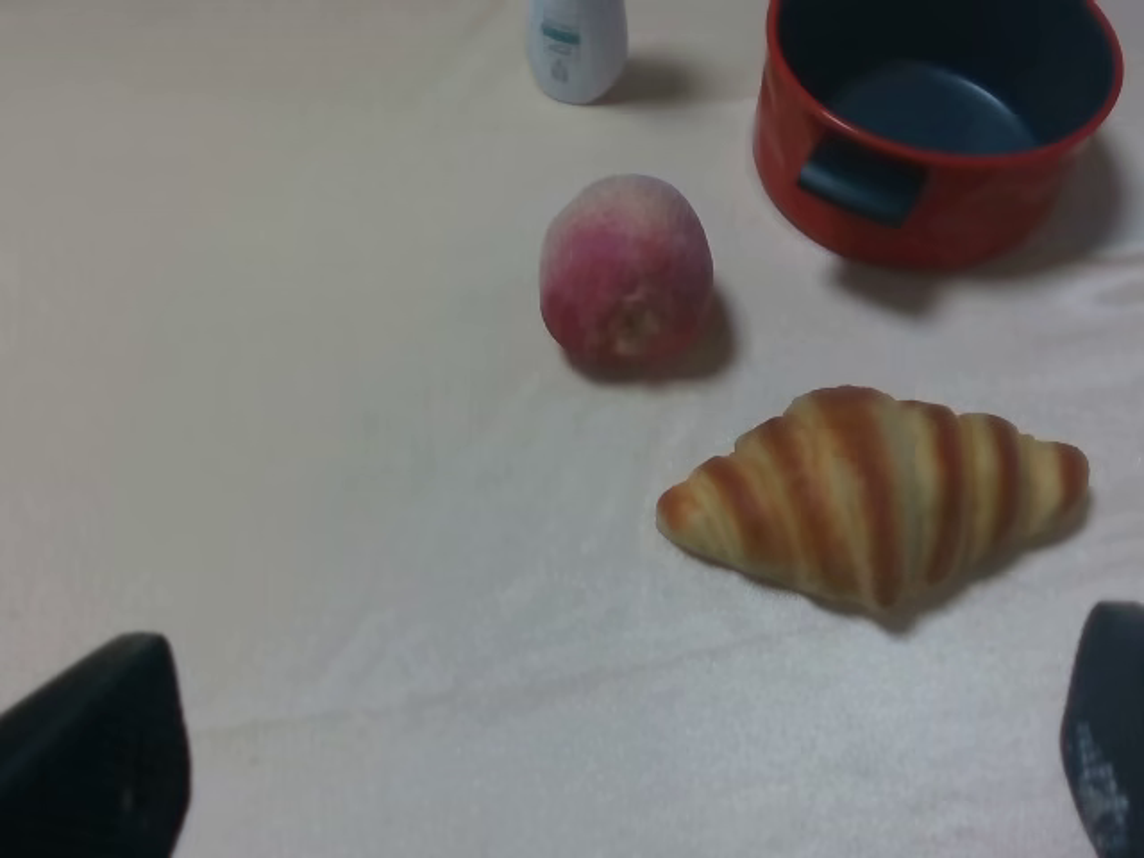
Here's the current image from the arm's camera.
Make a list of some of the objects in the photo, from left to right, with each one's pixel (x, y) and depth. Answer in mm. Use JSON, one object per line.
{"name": "white plastic bottle", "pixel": [576, 49], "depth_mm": 496}
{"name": "pink peach", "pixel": [626, 269], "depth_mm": 391}
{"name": "croissant", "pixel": [864, 497], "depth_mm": 360}
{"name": "red pot", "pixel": [898, 133], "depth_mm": 514}

